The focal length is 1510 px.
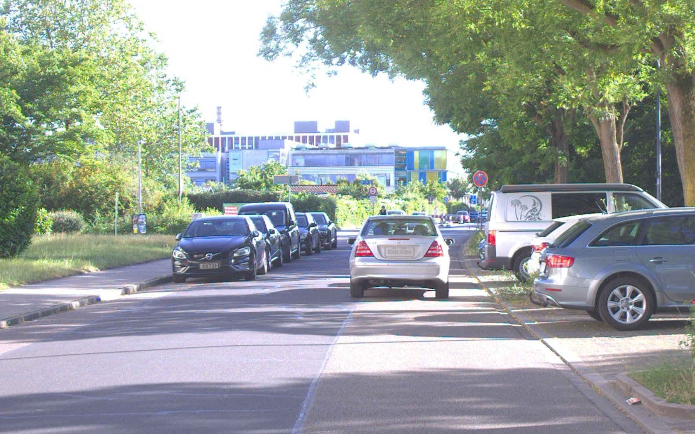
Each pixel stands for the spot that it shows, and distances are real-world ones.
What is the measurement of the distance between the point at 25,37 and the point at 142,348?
60.2m

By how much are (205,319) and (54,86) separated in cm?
5760

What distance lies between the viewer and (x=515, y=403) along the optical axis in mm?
11574

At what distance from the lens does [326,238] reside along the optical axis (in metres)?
51.8

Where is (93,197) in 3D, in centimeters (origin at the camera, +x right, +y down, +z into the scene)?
(-1294, -99, 7710)

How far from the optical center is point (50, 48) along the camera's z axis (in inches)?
3021

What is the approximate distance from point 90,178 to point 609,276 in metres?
60.2

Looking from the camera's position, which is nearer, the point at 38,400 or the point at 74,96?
the point at 38,400

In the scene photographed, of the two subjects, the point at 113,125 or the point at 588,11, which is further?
the point at 113,125

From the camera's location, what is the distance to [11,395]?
1219 cm

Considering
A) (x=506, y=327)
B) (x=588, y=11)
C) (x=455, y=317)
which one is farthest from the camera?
(x=588, y=11)

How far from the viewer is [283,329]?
18.6m

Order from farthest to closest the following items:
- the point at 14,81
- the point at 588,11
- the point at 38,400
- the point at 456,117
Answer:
the point at 14,81, the point at 456,117, the point at 588,11, the point at 38,400

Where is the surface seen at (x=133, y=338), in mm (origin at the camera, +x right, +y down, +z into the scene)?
(-2450, 1387, 17327)

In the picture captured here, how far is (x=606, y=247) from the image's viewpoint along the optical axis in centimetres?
1855

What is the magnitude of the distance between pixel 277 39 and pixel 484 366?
2102cm

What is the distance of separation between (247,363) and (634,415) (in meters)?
4.46

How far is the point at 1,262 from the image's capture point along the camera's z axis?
102 ft

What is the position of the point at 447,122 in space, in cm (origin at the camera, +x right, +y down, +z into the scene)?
(315, -298, 4770)

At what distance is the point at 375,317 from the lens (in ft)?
68.2

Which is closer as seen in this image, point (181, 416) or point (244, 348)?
point (181, 416)

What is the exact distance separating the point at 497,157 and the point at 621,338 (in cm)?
4797

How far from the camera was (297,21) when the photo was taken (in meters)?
34.5
